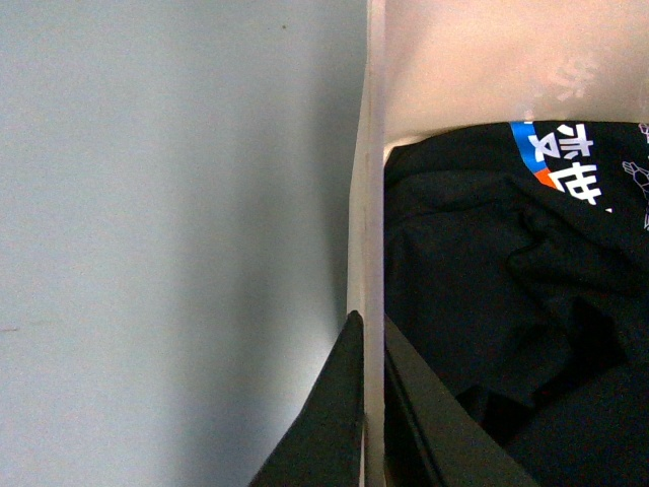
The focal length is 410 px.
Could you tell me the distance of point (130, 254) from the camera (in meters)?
0.311

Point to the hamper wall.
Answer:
(367,203)

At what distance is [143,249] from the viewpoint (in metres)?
0.312

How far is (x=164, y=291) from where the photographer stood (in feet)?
1.014

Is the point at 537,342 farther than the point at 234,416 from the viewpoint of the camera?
No

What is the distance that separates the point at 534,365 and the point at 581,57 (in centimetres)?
16.8

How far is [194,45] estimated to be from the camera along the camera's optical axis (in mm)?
324

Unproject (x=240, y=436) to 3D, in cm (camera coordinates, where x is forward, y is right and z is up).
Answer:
(29.9, -6.2, -13.9)

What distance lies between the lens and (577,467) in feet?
0.716

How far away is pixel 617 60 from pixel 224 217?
0.261m

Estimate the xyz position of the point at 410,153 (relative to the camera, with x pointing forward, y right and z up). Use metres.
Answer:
(0.252, 0.054, 0.060)

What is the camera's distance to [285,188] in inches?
12.38

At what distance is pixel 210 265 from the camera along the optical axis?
0.311 meters

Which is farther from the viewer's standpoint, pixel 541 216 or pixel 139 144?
pixel 139 144

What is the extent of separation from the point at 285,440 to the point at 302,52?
0.321m

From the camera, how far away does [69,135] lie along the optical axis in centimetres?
31.9

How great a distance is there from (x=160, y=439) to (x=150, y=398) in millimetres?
32

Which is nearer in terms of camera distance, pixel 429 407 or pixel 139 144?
pixel 429 407
